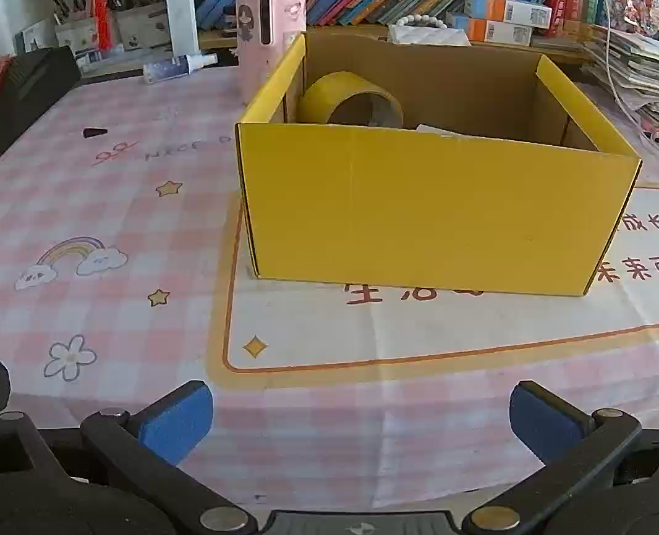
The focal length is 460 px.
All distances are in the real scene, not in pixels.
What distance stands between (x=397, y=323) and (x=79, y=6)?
0.931m

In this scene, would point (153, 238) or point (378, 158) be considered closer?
point (378, 158)

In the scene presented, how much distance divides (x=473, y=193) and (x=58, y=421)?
30.0 cm

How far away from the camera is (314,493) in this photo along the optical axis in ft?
0.948

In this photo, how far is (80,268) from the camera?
0.334 meters

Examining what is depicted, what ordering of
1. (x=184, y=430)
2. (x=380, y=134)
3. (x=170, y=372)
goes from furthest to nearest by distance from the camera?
(x=170, y=372) → (x=380, y=134) → (x=184, y=430)

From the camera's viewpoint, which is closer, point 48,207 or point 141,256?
point 141,256

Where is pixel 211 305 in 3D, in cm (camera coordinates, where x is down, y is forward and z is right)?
(2.5, 30.6, -8.0)

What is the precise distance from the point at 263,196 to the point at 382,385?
132mm

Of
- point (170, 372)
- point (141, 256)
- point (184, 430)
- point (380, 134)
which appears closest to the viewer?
point (184, 430)

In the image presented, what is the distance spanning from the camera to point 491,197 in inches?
10.07

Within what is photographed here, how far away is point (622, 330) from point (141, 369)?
12.90 inches

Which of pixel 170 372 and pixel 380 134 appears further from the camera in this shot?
pixel 170 372

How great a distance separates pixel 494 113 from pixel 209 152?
11.60 inches

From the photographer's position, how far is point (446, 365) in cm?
26.8

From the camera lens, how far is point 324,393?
0.255 metres

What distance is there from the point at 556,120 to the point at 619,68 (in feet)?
1.091

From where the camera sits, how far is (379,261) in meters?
0.300

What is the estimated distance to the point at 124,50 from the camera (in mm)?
793

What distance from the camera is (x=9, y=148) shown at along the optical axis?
0.518m

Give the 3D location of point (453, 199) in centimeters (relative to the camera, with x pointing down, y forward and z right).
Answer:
(-4.0, 25.9, 7.1)

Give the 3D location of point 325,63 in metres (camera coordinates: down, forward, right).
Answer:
(-0.195, 0.413, -0.006)

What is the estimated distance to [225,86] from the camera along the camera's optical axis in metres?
0.610
